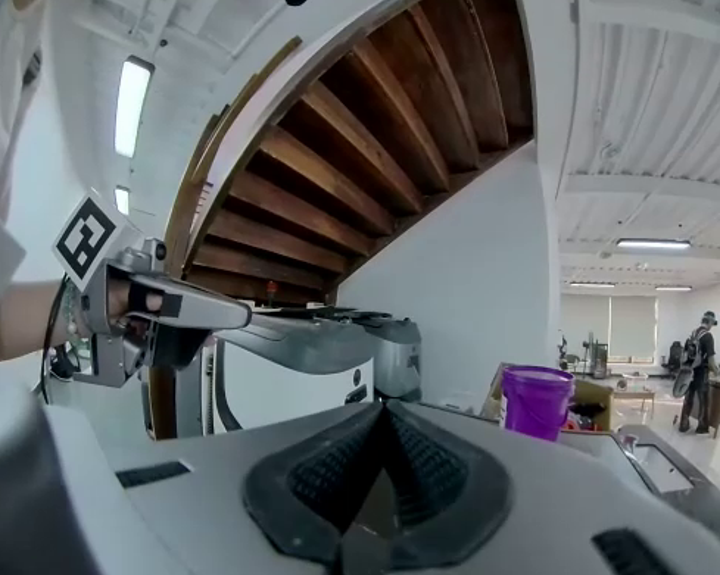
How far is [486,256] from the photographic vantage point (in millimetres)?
1364

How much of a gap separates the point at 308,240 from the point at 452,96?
1.327 metres

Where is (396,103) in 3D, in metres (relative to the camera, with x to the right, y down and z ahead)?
(0.149, -0.887, 0.882)

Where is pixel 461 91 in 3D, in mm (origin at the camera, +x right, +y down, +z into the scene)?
(543, -1144, 952)

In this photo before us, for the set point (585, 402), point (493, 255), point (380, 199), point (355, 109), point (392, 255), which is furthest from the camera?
point (392, 255)

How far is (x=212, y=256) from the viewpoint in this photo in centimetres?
133.3

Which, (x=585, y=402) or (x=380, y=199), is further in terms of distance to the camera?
(x=380, y=199)

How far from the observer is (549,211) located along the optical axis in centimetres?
124.5

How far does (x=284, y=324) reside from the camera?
0.610 meters

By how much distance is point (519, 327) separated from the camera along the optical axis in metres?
1.205

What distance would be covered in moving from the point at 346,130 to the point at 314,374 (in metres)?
1.068

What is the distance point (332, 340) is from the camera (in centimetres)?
61.7

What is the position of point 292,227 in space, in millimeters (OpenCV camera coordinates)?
(-460, -405, 1467)

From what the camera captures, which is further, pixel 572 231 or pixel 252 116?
pixel 572 231

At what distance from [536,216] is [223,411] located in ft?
6.252

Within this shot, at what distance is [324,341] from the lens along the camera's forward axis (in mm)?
597

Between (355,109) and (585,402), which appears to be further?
(355,109)

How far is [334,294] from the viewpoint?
81.70 inches

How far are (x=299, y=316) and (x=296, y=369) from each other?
0.218 meters

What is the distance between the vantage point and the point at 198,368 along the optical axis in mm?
594

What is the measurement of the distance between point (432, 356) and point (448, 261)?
709 millimetres

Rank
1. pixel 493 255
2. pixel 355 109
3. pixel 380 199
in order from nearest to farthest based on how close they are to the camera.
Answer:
1. pixel 355 109
2. pixel 493 255
3. pixel 380 199

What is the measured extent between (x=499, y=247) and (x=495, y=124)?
2.803 feet
